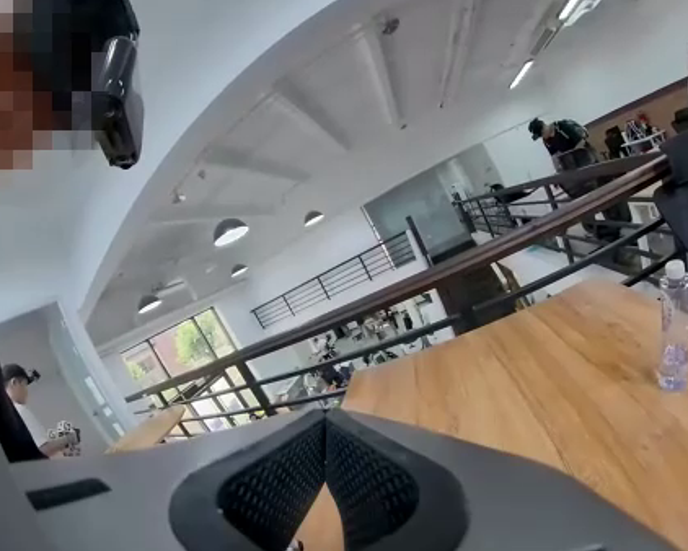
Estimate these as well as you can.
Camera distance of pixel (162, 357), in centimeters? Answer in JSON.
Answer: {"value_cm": 500.8}
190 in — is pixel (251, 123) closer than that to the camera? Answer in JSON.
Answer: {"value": true}
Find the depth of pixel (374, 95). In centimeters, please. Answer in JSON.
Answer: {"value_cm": 392.4}
